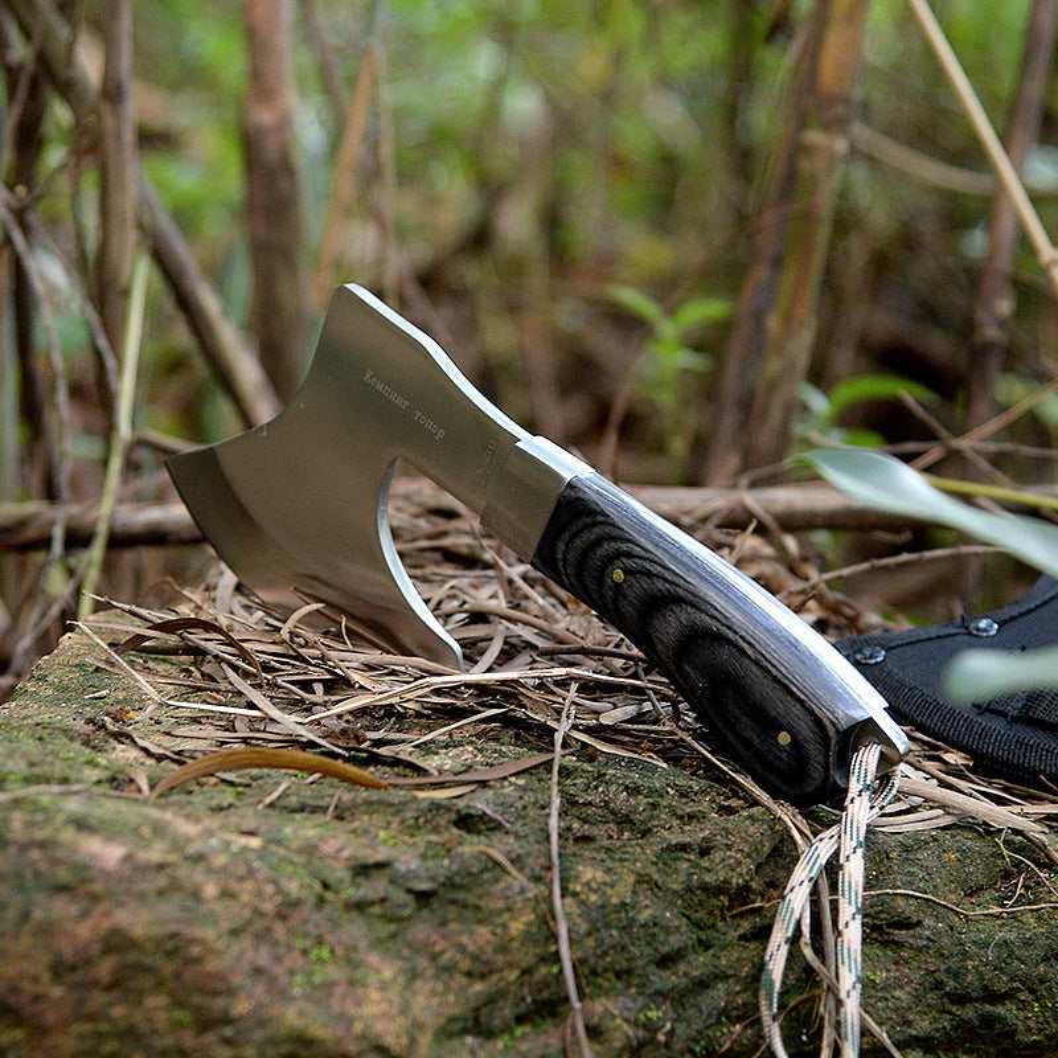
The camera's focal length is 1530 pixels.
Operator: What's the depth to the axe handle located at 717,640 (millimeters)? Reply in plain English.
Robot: From where the picture was taken, the axe handle located at 717,640 is about 452mm away.
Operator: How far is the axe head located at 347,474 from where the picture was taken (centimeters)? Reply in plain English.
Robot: The axe head located at 347,474 is at a depth of 51.4cm.
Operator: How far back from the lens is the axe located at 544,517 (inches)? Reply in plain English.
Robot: In camera coordinates, the axe located at 544,517 has a depth of 18.8in.
